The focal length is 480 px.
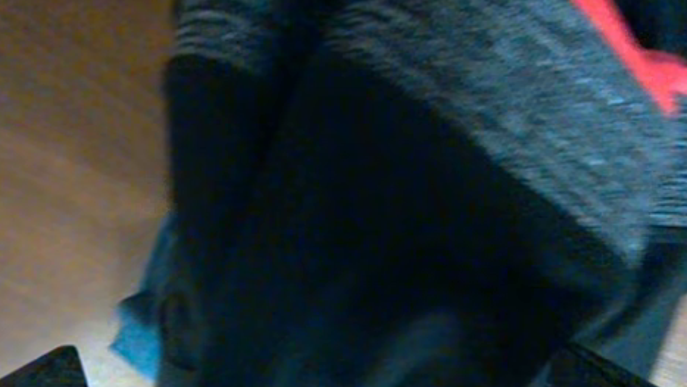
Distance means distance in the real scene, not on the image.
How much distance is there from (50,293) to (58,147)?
0.10 meters

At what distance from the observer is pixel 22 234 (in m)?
0.30

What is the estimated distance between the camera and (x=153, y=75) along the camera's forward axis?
286 millimetres

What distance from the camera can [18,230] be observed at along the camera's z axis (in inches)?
11.83

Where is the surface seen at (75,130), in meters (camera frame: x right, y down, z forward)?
(-0.169, -0.040, 0.292)

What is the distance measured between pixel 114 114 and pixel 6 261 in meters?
0.12

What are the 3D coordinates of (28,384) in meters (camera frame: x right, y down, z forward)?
(-0.051, 0.031, 0.074)

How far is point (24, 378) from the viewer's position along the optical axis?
0.243 ft

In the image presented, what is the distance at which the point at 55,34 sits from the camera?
0.28 meters

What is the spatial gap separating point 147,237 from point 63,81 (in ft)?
0.36

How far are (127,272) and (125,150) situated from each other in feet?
0.26

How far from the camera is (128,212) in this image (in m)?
0.30

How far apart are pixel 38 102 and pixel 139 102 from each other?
0.216ft

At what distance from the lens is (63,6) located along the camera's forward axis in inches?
11.10

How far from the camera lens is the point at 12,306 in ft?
1.01

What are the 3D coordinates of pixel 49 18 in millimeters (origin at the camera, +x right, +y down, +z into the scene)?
(-180, -107, 283)

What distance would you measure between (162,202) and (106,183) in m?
0.04

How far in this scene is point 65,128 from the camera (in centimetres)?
29.2
